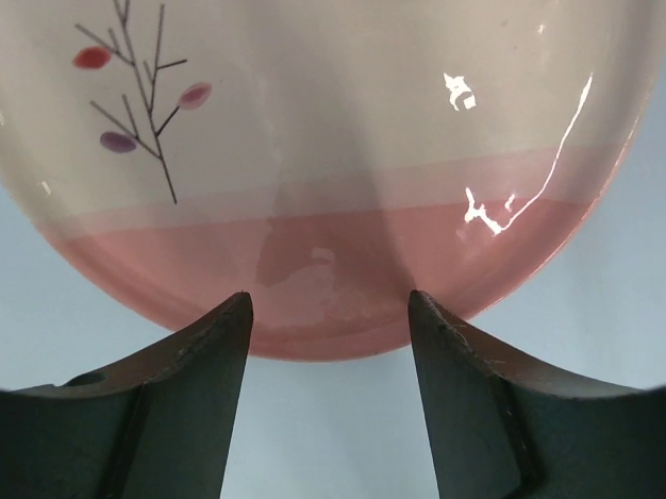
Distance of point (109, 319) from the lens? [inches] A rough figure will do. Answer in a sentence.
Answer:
The depth is 7 inches.
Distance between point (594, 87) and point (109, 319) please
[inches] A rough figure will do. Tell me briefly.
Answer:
About 8 inches apart.
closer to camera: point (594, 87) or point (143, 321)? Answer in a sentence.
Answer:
That's point (594, 87).
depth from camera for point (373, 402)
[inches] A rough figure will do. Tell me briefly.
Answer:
Estimated at 7 inches.
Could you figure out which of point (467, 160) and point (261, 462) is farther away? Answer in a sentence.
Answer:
Point (261, 462) is further away.
